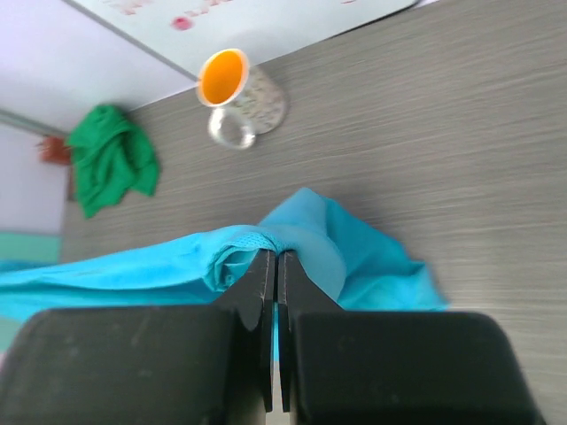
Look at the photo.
If you stood in front of the camera facing into its lens, which hand would be on the side of the cloth @ [112, 157]: right or left? right
Suppose a life-size photo of the handle is scaled to the real-world size of the cloth @ [112, 157]. Does it get reduced? no
